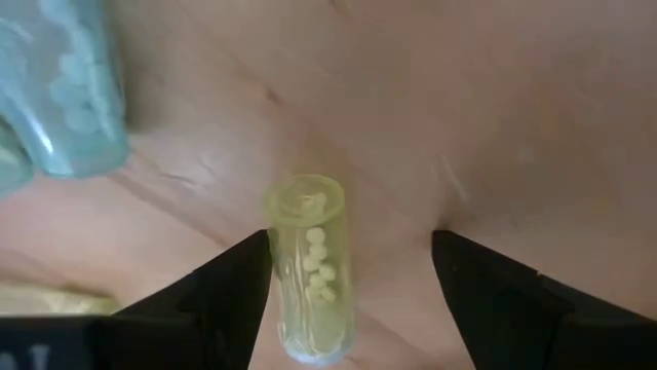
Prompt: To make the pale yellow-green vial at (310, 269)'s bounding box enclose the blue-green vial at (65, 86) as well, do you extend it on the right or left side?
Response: left

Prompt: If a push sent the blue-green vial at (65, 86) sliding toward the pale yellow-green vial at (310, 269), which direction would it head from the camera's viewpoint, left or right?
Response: right

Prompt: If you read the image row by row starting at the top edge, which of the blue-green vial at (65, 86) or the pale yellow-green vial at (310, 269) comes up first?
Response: the blue-green vial

